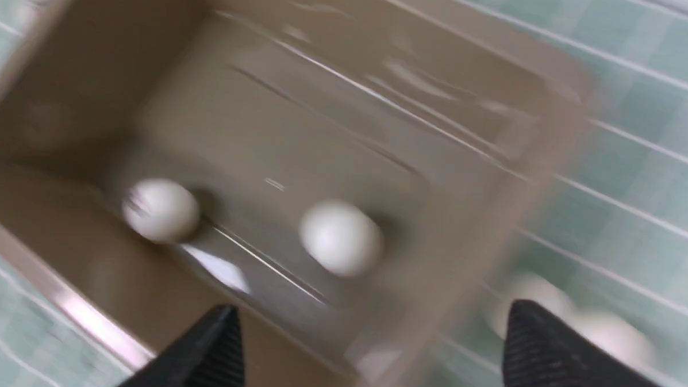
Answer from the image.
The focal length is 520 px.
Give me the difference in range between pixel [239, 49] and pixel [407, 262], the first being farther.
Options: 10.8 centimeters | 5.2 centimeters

5.2 centimeters

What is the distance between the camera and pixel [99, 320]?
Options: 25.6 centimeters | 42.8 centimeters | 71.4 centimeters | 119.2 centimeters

25.6 centimeters

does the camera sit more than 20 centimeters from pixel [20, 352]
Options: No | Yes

Yes

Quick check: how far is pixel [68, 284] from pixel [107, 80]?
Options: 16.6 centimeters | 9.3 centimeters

16.6 centimeters

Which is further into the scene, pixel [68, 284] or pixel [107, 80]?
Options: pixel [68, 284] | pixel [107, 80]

pixel [107, 80]

